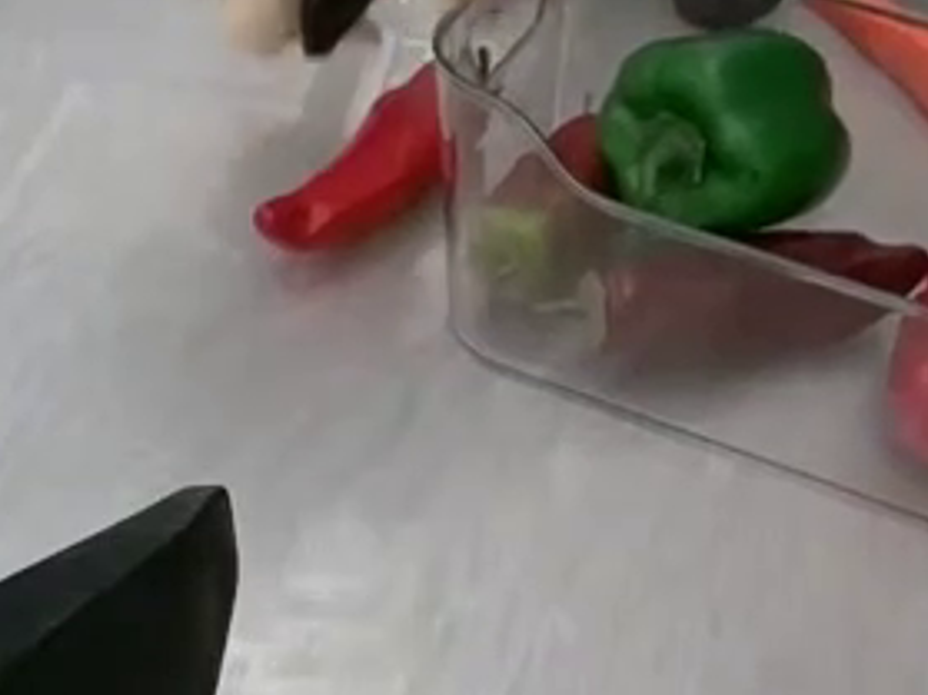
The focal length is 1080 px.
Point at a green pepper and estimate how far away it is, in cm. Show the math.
Pixel: (723, 128)
Endpoints: (603, 150), (836, 117)
Span in pixels = √((836 − 603)² + (150 − 117)²) = 235 px
True span ≈ 7.6 cm
Distance from the camera = focal length × true span / span in pixels = 1080 × 7.6 / 235 = 34.9 cm
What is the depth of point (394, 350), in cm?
36.5
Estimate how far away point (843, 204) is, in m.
0.450
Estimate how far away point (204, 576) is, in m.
0.098
